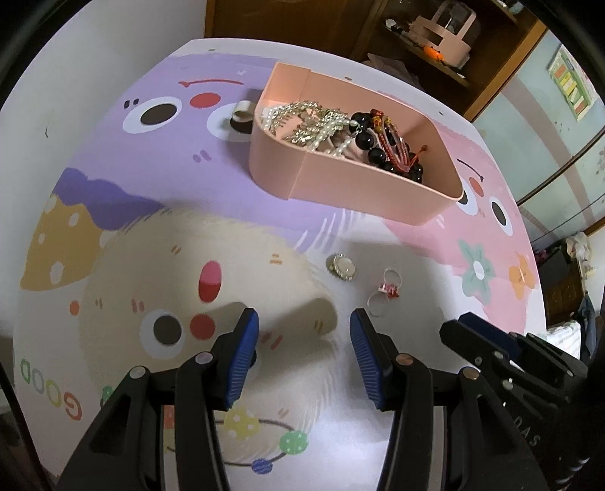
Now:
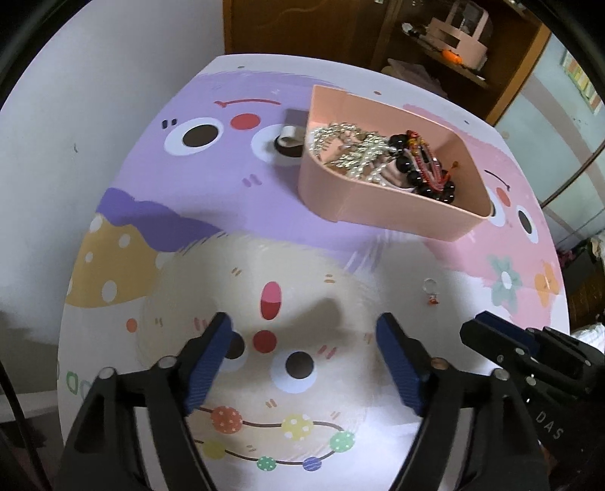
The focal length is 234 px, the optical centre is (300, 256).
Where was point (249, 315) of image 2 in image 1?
[186, 298]
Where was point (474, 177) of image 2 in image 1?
[444, 161]
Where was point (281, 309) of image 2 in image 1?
[221, 291]
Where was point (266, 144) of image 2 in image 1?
[221, 121]
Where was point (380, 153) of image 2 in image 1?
[339, 128]
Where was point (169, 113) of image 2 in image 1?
[132, 94]
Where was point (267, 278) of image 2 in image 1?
[207, 258]
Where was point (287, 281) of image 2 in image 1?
[229, 261]
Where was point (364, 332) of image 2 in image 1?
[314, 319]
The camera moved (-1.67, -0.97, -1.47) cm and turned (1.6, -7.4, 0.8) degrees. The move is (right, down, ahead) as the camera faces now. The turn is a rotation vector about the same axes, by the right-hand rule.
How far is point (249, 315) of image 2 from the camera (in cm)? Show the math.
Match in image 1: (186, 298)
Lens distortion: too large to triangulate
Estimated depth ≈ 14.5 cm
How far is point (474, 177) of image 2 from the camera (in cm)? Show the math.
Match in image 1: (444, 161)
Lens distortion: too large to triangulate
Estimated depth ≈ 17.9 cm
